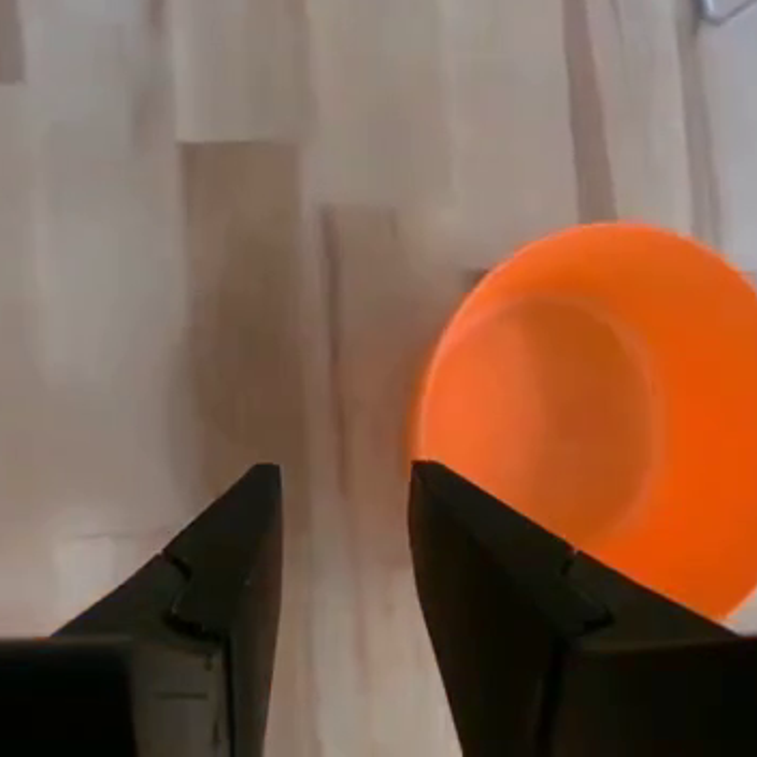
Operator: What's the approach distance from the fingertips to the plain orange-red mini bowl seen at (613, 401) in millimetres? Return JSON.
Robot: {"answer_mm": 124}
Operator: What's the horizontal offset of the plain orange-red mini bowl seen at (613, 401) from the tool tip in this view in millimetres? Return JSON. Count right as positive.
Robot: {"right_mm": 102}
